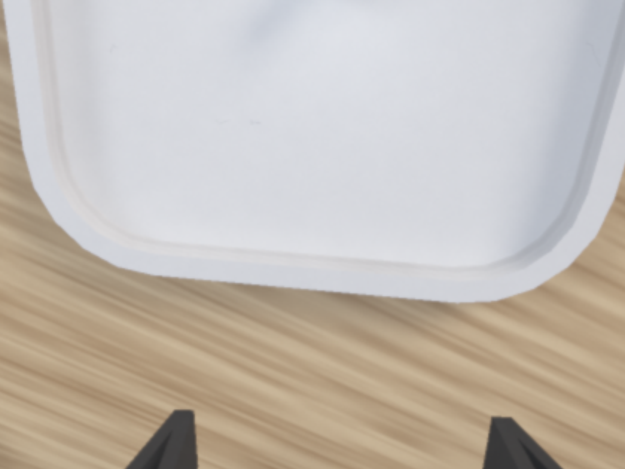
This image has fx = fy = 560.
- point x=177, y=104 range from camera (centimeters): 12
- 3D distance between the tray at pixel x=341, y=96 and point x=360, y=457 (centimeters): 10
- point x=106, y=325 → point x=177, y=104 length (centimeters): 6
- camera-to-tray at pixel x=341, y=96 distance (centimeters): 12
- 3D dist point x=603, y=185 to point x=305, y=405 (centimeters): 9
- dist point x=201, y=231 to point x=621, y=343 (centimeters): 11
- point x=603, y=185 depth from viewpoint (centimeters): 12
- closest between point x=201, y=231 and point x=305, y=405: point x=201, y=231
